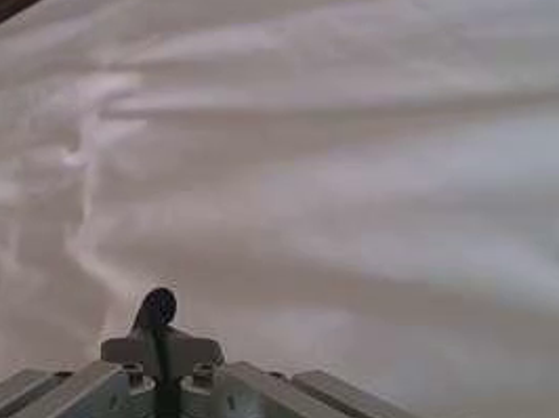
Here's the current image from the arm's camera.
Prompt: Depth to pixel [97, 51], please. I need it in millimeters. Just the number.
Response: 831

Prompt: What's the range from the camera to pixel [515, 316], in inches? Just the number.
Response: 12.6

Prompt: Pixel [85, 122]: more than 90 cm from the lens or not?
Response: No

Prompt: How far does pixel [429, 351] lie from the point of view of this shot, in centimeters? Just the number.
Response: 32.3

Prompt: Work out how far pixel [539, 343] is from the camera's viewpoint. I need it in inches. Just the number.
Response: 12.0

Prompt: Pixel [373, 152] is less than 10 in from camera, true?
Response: No

